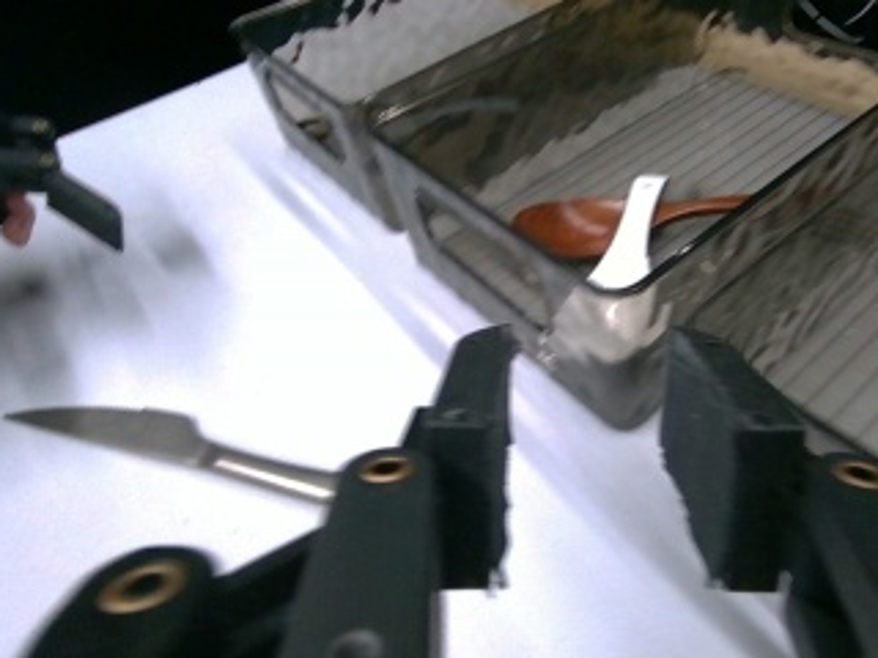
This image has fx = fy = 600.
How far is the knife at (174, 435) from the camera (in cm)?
26.9
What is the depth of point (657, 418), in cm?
22.7
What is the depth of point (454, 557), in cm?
7.4
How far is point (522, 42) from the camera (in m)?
0.303
